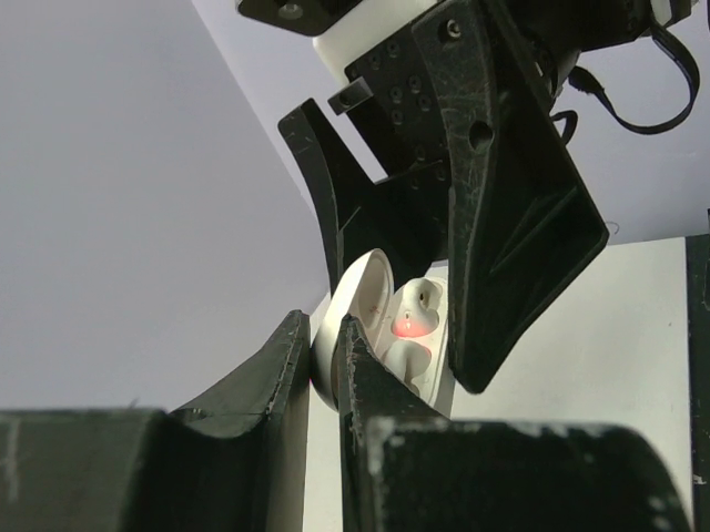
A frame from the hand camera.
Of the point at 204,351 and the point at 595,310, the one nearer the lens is the point at 595,310.
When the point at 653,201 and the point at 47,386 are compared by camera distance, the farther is the point at 653,201.
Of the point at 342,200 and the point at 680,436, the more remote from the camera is the point at 680,436.
